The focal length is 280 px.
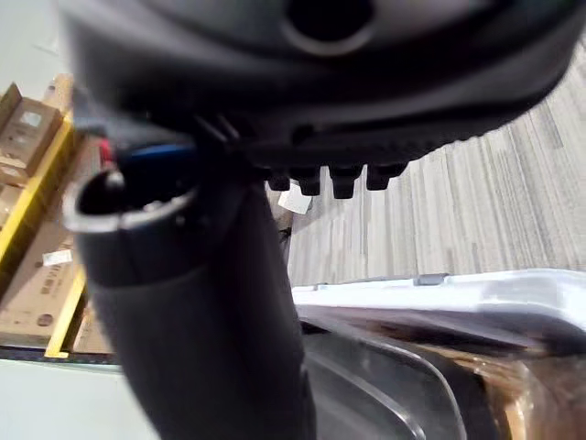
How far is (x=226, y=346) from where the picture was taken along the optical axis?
6.7cm

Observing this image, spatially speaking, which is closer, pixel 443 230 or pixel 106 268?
pixel 106 268

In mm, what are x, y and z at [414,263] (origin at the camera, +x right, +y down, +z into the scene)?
(352, 118, 852)

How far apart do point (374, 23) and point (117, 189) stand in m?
0.062

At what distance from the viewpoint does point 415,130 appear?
61 millimetres

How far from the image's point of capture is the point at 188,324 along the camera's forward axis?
60mm

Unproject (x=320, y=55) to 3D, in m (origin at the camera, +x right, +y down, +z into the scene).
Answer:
(0.004, -0.030, 0.049)

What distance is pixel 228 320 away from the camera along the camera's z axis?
0.213ft

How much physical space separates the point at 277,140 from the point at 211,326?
0.147ft

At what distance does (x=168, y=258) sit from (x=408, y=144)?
0.060 m

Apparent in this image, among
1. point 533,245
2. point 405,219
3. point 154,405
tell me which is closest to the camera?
point 154,405

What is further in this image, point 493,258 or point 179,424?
point 493,258

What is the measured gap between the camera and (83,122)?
0.061m

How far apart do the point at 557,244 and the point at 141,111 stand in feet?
2.630

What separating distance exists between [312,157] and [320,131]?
1.2cm

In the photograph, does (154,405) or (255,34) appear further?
(154,405)

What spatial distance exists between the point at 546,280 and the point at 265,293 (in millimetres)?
187

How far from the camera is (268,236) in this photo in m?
0.074

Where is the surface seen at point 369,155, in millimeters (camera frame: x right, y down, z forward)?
(19, -19, 75)

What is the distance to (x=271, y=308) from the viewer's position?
0.250ft

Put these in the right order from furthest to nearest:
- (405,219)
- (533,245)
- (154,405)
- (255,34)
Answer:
(405,219)
(533,245)
(154,405)
(255,34)

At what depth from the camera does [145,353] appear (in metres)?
0.061

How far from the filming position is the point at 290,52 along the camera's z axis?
1.92 inches
